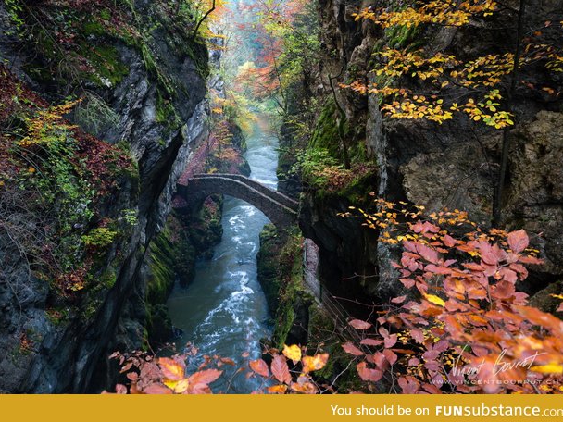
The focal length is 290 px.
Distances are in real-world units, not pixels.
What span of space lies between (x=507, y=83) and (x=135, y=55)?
891 cm

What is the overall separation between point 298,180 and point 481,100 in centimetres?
1699

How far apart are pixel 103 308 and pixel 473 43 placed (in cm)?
960

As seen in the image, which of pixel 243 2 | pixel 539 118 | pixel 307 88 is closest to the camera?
pixel 539 118

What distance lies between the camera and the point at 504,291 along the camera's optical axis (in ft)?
5.64

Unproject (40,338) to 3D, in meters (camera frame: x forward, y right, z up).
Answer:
(5.15, -4.25, -2.24)

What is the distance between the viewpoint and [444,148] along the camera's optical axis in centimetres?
529

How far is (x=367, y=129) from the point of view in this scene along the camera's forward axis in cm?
749

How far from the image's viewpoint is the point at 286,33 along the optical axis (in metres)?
13.0

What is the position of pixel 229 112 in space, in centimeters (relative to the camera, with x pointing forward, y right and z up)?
(2959, -528, 991)

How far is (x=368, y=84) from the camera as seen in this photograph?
741cm

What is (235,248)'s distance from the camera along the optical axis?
2365 cm

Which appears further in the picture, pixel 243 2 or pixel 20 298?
pixel 243 2

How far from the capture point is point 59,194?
5796 millimetres

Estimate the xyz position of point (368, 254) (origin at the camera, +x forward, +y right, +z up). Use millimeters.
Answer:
(7162, 2093, -1045)

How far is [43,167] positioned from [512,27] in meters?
8.47

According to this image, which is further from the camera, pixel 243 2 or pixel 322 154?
pixel 243 2

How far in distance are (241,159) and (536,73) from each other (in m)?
30.0

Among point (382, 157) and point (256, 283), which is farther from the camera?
point (256, 283)

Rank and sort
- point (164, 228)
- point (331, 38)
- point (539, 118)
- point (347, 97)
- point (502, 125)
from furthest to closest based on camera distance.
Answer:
point (164, 228), point (331, 38), point (347, 97), point (539, 118), point (502, 125)

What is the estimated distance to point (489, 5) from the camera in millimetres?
3728

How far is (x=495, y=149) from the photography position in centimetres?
479

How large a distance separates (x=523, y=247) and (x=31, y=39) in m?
9.24
